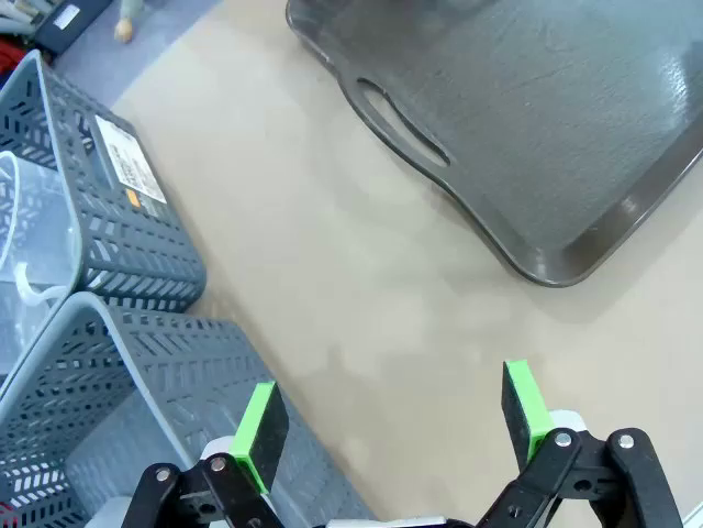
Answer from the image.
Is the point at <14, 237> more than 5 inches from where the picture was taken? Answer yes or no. Yes.
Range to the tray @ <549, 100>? Approximately 9.0 inches.
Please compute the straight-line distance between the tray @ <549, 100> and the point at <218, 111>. Approximately 9.9 inches.
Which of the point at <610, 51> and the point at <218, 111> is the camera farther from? The point at <218, 111>.
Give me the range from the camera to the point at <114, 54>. Approximately 64.1 inches.
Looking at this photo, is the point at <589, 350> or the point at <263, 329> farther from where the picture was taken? The point at <263, 329>.
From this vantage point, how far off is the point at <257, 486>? Approximately 3.9 inches.
